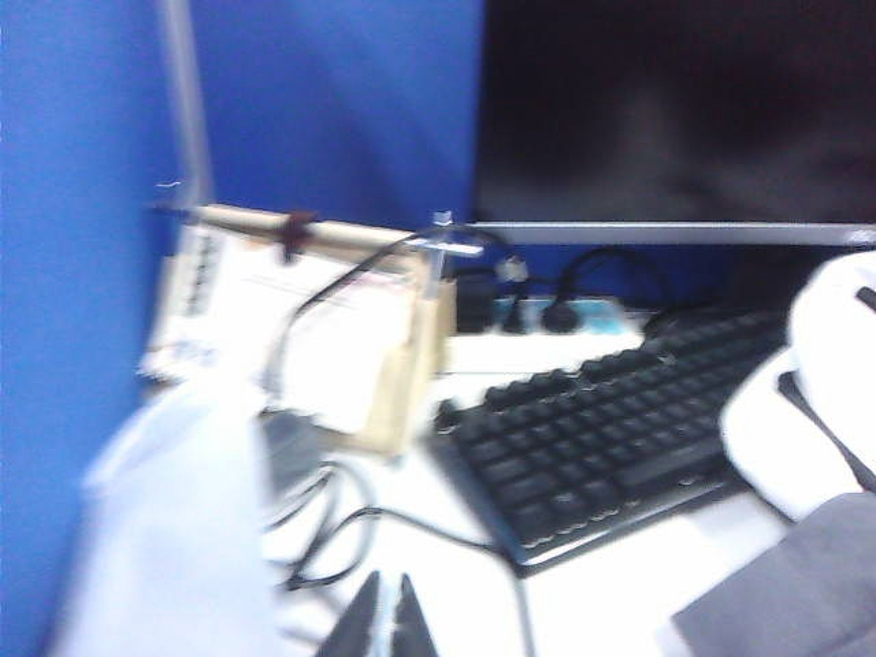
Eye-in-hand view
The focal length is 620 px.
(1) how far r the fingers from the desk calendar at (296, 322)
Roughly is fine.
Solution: roughly 36 cm
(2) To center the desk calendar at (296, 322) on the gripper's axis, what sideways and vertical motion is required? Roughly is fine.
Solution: The in-plane displacement from the gripper axis to the desk calendar at (296, 322) amounts to 10 cm left and 13 cm down.
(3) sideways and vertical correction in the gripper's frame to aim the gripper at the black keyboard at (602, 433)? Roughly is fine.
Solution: The sideways and vertical offset from the gripper's axis to the black keyboard at (602, 433) is 11 cm right and 19 cm down.
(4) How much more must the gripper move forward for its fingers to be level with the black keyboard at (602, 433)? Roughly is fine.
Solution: 27 cm or so.
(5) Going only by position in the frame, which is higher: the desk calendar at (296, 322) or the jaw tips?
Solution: In the frame, the desk calendar at (296, 322) appears higher than the jaw tips.
